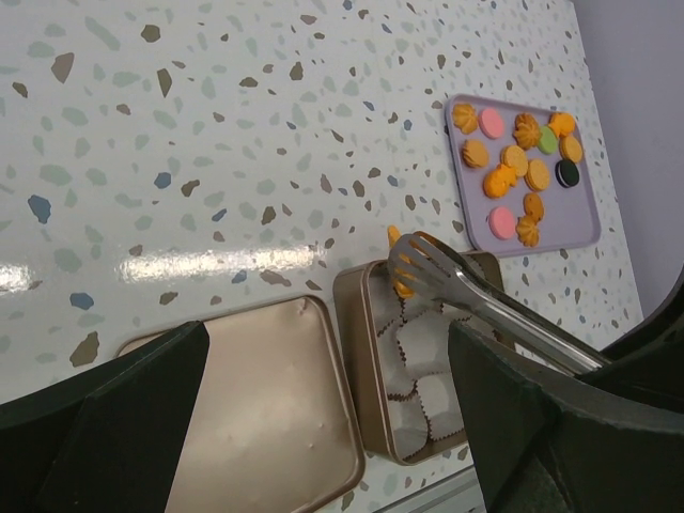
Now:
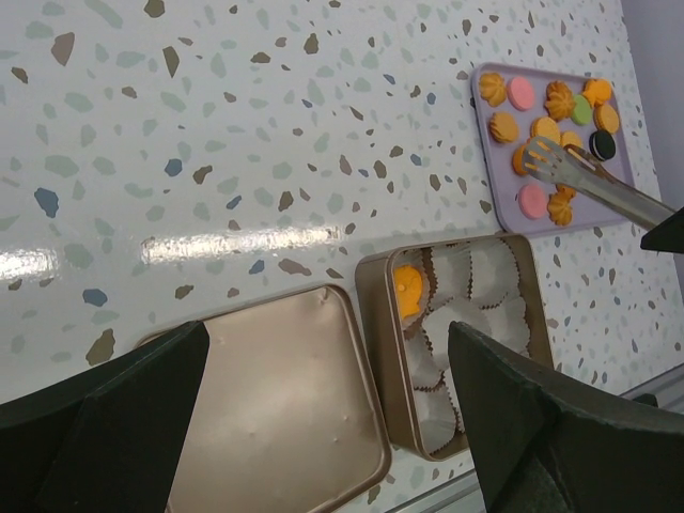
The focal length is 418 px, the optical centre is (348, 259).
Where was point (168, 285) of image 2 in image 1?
[153, 291]
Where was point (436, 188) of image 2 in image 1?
[411, 208]
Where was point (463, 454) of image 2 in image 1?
[437, 461]
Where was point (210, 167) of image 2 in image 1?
[197, 181]
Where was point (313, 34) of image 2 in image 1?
[298, 62]
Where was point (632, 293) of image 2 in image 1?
[596, 312]
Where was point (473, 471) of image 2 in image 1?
[445, 481]
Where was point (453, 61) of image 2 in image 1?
[429, 91]
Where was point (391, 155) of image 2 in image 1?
[369, 176]
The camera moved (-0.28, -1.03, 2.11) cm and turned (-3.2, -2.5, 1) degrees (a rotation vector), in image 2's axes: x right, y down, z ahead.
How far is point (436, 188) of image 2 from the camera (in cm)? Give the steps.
Match in image 1: (411, 208)
Lens distortion: small
Corrected for the turn = (411, 208) rotated by (3.2, 2.5, -1) degrees = (429, 182)
Shift in x = 429 - 436 = -7 px, too small to triangulate
Depth by eye ≈ 45.7 cm
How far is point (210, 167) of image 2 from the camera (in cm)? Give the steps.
Match in image 1: (197, 181)
Lens distortion: small
Corrected for the turn = (197, 181) rotated by (3.2, 2.5, -1) degrees = (214, 160)
Shift in y = 160 - 167 = -7 px, too small to triangulate
Depth by eye ≈ 34.3 cm
